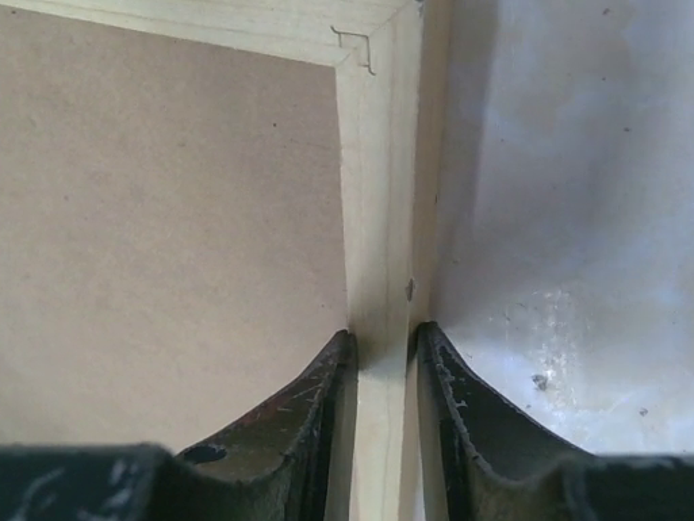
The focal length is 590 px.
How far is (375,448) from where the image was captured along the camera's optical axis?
171 millimetres

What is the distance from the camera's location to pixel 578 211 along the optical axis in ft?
0.344

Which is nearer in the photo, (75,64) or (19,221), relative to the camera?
(75,64)

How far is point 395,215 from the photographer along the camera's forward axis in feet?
0.374

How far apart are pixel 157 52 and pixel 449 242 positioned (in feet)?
0.234

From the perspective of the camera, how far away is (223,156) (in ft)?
0.432

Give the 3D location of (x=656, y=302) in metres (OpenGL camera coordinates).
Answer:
(0.062, -0.008, -0.111)

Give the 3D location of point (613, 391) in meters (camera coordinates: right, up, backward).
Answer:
(0.063, -0.031, -0.132)

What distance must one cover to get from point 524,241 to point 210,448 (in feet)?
0.233

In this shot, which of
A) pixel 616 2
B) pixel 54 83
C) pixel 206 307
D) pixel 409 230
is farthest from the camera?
pixel 206 307

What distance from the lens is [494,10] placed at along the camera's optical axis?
0.288ft

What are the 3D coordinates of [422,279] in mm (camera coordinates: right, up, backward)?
(17, -4, -128)

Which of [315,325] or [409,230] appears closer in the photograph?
[409,230]

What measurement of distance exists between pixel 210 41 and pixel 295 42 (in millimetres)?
18

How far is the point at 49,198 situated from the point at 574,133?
0.143 meters

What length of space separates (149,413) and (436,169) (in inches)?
6.93

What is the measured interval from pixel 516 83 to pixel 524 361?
7.1 cm

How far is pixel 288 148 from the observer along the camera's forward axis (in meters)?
0.122

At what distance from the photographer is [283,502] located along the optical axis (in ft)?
0.150

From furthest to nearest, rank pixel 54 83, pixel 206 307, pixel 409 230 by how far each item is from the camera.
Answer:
1. pixel 206 307
2. pixel 54 83
3. pixel 409 230

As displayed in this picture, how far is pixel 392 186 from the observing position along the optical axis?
0.361 ft

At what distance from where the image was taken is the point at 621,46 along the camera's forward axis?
83mm

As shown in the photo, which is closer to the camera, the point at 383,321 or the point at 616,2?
the point at 616,2
